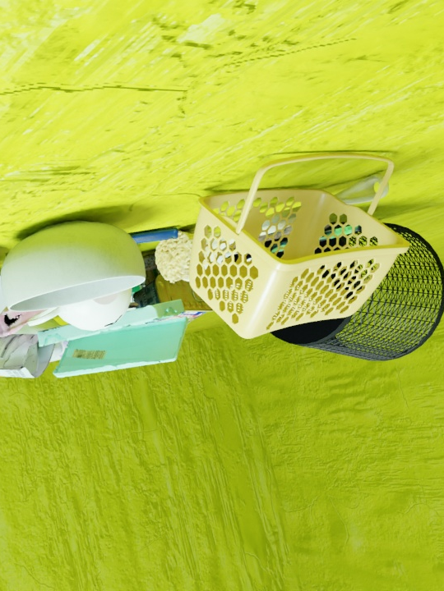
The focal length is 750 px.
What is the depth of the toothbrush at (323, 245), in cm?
95.3
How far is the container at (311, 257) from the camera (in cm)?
71.1
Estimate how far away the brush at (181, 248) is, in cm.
83.6
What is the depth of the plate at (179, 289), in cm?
115.8
